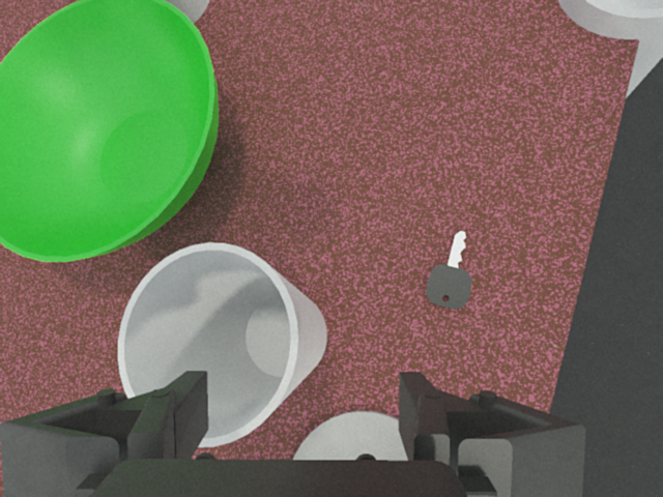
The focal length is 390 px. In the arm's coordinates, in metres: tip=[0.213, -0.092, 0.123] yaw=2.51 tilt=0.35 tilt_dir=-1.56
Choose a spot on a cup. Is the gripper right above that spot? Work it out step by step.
Cup: at (221, 334)
Going straight down, the gripper lands at: (355, 368)
Gap right in the image: about -0.074 m
Gap up in the image: about 0.020 m
Image right, in the arm's axes = (cos(yaw), sin(yaw)) = (cos(2.51), sin(2.51)) = (-0.807, 0.590)
Image up, in the arm's axes = (-sin(yaw), cos(yaw)) = (-0.590, -0.807)
Move = gap right * image right + gap up * image up = -0.074 * (-0.807, 0.590) + 0.020 * (-0.590, -0.807) = (0.048, -0.060) m
Target = tip + move = (0.213, -0.092) + (0.048, -0.060) = (0.261, -0.152) m
Distance to move = sqrt(0.048^2 + (-0.060)^2) = 0.077 m
Lined up (within 0.02 m)? 0.077 >= 0.02, so no
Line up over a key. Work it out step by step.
Key: at (451, 280)
Going straight down, the gripper lands at: (355, 368)
Gap right in the image: about 0.057 m
Gap up in the image: about 0.052 m
Image right, in the arm's axes = (cos(yaw), sin(yaw)) = (cos(2.51), sin(2.51)) = (-0.807, 0.590)
Image up, in the arm's axes = (-sin(yaw), cos(yaw)) = (-0.590, -0.807)
Move = gap right * image right + gap up * image up = 0.057 * (-0.807, 0.590) + 0.052 * (-0.590, -0.807) = (-0.077, -0.008) m
Target = tip + move = (0.213, -0.092) + (-0.077, -0.008) = (0.136, -0.100) m
Distance to move = sqrt((-0.077)^2 + (-0.008)^2) = 0.077 m
Lined up to begin with (within 0.02 m)? 0.077 >= 0.02, so no
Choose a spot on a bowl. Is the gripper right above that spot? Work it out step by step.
Bowl: at (103, 127)
Going straight down, the gripper lands at: (355, 368)
Gap right in the image: about -0.200 m
Gap up in the image: about 0.180 m
Image right, in the arm's axes = (cos(yaw), sin(yaw)) = (cos(2.51), sin(2.51)) = (-0.807, 0.590)
Image up, in the arm's axes = (-sin(yaw), cos(yaw)) = (-0.590, -0.807)
Move = gap right * image right + gap up * image up = -0.200 * (-0.807, 0.590) + 0.180 * (-0.590, -0.807) = (0.055, -0.263) m
Target = tip + move = (0.213, -0.092) + (0.055, -0.263) = (0.268, -0.355) m
Distance to move = sqrt(0.055^2 + (-0.263)^2) = 0.269 m
Lined up (within 0.02 m)? 0.269 >= 0.02, so no
